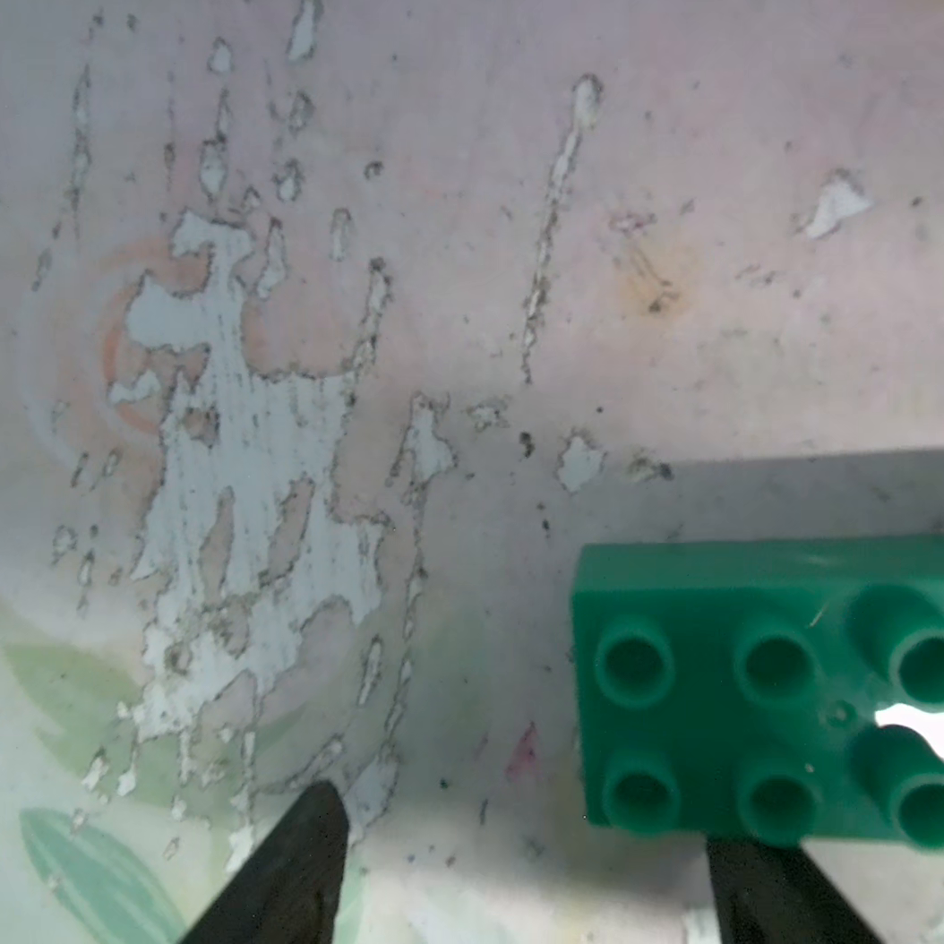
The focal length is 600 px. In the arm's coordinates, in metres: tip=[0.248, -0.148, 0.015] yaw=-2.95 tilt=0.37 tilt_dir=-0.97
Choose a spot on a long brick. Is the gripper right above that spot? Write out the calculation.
Long brick: pixel (861, 690)
Going straight down, the gripper lands at: (530, 766)
Error right in the picture ≈ 0.042 m
Error up in the picture ≈ 0.027 m
Picture right, in the arm's axes = (cos(yaw), sin(yaw)) = (cos(-2.95), sin(-2.95)) = (-0.982, -0.190)
Picture up, in the arm's axes = (-sin(yaw), cos(yaw)) = (0.190, -0.982)
Move = error right × picture right + error up × picture up = 0.042 × (-0.982, -0.190) + 0.027 × (0.190, -0.982) = (-0.036, -0.034) m
Target = tip + move = (0.248, -0.148) + (-0.036, -0.034) = (0.212, -0.182) m
Length of the move = √((-0.036)² + (-0.034)²) = 0.050 m
Lined up (within 0.02 m)? 0.050 ≥ 0.02, so no
